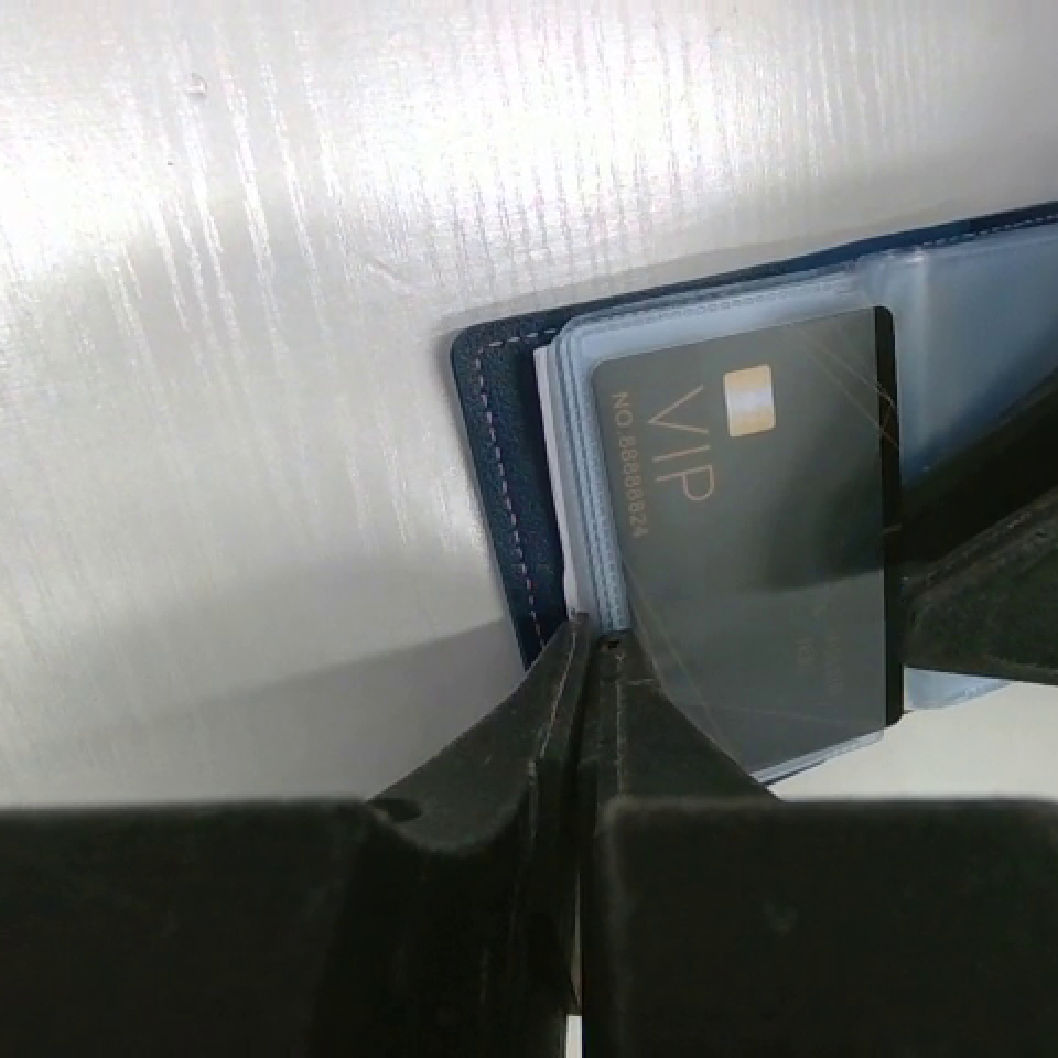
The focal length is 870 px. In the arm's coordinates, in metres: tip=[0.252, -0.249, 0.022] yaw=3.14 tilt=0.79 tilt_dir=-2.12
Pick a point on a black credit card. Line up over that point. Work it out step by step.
Black credit card: pixel (757, 530)
Where the gripper would land: (585, 635)
Offset right in the picture: about 0.027 m
Offset up in the picture: about 0.019 m
Picture right, in the arm's axes = (cos(yaw), sin(yaw)) = (cos(3.14), sin(3.14)) = (-1.000, 0.002)
Picture up, in the arm's axes = (-sin(yaw), cos(yaw)) = (-0.002, -1.000)
Move = offset right * picture right + offset up * picture up = 0.027 * (-1.000, 0.002) + 0.019 * (-0.002, -1.000) = (-0.027, -0.019) m
Goal = tip + move = (0.252, -0.249) + (-0.027, -0.019) = (0.225, -0.268) m
Distance to move = sqrt((-0.027)^2 + (-0.019)^2) = 0.033 m
Lined up before moving (within 0.02 m)? 0.033 >= 0.02, so no
